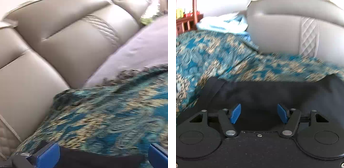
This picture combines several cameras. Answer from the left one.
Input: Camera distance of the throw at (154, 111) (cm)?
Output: 23.8 cm
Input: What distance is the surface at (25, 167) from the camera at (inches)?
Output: 2.9 in
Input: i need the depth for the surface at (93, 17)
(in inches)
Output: 35.3 in
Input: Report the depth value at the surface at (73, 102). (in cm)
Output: 49.0 cm
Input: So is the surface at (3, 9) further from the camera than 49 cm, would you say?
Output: Yes
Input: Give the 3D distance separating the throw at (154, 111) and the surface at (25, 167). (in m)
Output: 0.208 m
